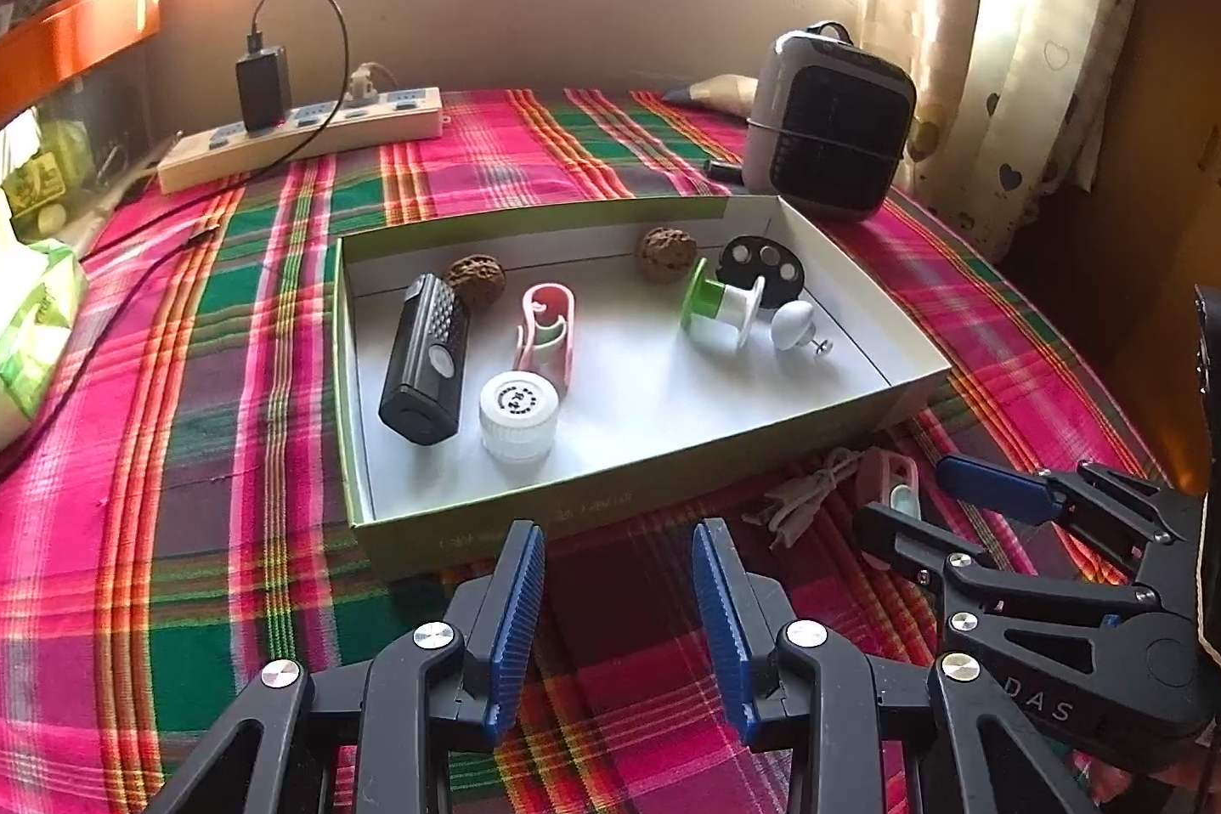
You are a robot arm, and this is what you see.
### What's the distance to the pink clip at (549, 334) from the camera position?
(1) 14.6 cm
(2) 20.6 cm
2

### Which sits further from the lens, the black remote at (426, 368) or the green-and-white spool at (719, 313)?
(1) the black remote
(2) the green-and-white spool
2

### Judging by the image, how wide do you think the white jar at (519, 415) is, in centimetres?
2.6 cm.

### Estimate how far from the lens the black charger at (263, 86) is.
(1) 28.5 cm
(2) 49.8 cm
1

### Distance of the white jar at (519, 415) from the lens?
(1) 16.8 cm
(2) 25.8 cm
1

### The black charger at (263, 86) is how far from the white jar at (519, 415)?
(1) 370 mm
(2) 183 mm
1

